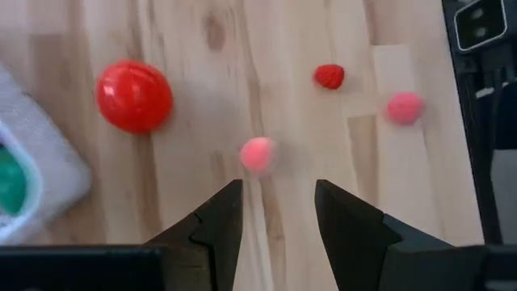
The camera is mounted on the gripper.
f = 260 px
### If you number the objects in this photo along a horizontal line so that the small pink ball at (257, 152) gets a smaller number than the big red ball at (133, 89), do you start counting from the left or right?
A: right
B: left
A: right

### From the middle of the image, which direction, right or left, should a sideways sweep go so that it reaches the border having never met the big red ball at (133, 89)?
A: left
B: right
B: right

